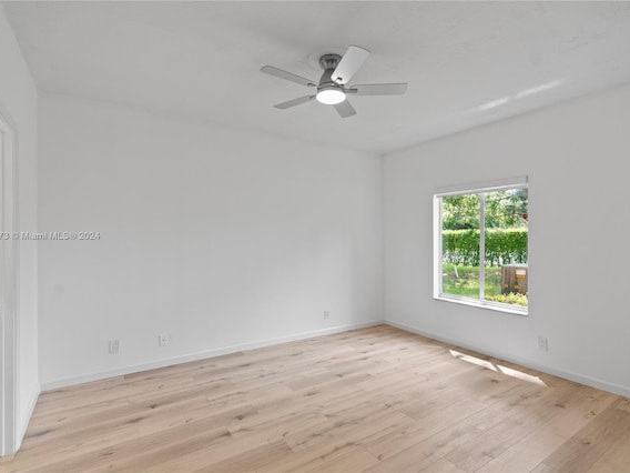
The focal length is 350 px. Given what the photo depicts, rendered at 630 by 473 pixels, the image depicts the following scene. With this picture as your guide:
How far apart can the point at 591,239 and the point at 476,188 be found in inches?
48.9

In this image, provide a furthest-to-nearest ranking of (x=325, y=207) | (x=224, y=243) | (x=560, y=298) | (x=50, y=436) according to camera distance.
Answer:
(x=325, y=207), (x=224, y=243), (x=560, y=298), (x=50, y=436)

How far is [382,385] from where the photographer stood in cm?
315

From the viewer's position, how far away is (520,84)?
292 cm

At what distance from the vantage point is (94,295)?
10.7 feet

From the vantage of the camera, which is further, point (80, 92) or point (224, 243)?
point (224, 243)

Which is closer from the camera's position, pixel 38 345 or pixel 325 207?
pixel 38 345

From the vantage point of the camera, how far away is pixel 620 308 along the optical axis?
296cm

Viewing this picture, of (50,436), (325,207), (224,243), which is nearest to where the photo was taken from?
(50,436)

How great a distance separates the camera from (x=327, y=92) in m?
2.48

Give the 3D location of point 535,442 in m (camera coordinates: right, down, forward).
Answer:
(1.43, 1.34, 2.28)

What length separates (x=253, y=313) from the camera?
4.16 meters

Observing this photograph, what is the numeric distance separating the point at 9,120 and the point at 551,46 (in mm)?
3448

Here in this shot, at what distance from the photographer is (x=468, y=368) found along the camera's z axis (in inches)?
140

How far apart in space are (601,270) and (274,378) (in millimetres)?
3088

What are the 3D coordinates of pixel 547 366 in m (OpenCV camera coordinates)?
(2.25, 1.26, 3.40)

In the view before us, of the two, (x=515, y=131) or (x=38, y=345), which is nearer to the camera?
(x=38, y=345)

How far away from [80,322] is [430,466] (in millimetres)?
3102

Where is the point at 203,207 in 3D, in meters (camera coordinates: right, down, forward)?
(-1.23, -0.32, 3.85)

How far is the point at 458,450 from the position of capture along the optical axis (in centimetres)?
220

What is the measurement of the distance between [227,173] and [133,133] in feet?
3.34

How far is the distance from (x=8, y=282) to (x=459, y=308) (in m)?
4.26

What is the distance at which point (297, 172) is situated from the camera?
4557 millimetres
